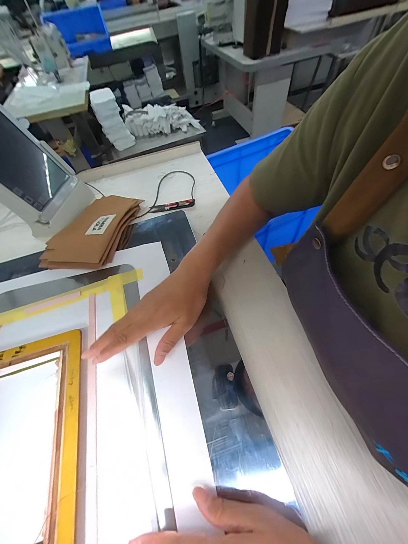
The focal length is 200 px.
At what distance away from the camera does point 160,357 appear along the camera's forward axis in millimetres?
256

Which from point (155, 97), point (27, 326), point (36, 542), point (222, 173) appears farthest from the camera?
point (155, 97)

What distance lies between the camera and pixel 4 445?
25.2cm

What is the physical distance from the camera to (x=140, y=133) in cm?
147.2

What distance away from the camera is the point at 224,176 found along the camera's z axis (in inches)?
27.78

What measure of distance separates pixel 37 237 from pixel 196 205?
1.227ft

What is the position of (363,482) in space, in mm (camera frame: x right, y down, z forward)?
(165, 218, 210)

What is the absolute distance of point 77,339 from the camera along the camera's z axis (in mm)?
286

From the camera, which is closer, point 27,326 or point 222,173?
point 27,326

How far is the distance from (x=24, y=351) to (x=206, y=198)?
0.43 m

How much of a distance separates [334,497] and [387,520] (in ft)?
0.15

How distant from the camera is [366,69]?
17.4cm

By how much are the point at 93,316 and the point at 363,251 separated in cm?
35.9

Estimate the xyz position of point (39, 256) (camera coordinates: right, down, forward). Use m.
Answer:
(-0.325, -0.031, 0.399)

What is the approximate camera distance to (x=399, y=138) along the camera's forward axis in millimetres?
154

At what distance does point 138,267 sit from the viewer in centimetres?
36.3

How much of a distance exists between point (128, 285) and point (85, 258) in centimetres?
9.6

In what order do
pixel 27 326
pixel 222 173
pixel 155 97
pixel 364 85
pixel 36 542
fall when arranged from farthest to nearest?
pixel 155 97 > pixel 222 173 > pixel 27 326 > pixel 36 542 > pixel 364 85

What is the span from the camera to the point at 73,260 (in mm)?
365

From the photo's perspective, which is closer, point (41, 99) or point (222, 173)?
point (222, 173)

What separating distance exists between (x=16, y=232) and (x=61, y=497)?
1.714 ft

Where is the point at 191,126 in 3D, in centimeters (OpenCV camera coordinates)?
(-8.5, -102.1, 142.0)

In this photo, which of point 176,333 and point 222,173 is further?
point 222,173
